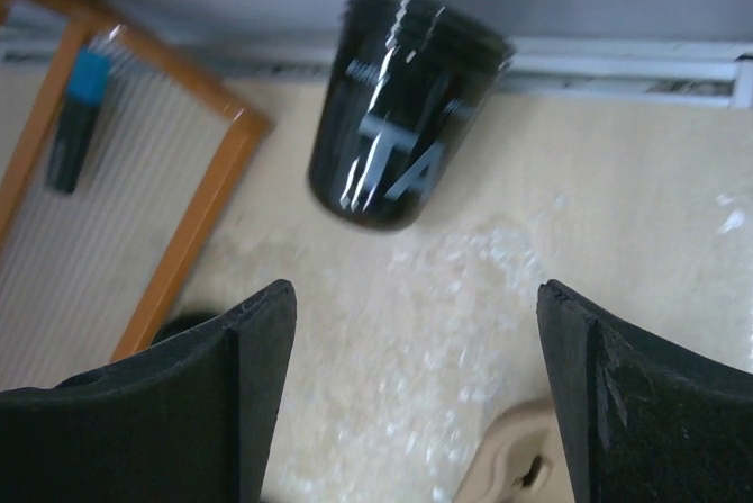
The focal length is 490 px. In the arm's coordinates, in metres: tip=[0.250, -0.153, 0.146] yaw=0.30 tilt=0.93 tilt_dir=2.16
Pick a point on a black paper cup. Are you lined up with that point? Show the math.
Black paper cup: at (420, 63)
Where the gripper would land if lowered vertically: (505, 262)
Offset right in the picture: about -0.021 m
Offset up in the picture: about 0.090 m
Picture right, in the arm's axes = (cos(yaw), sin(yaw)) = (cos(0.30), sin(0.30)) = (0.955, 0.296)
Picture up, in the arm's axes = (-sin(yaw), cos(yaw)) = (-0.296, 0.955)
Move = offset right * picture right + offset up * picture up = -0.021 * (0.955, 0.296) + 0.090 * (-0.296, 0.955) = (-0.047, 0.080) m
New position = tip + move = (0.250, -0.153) + (-0.047, 0.080) = (0.203, -0.073) m
Distance to move = sqrt((-0.047)^2 + 0.080^2) = 0.093 m
Lined up (within 0.02 m)? 0.093 >= 0.02, so no
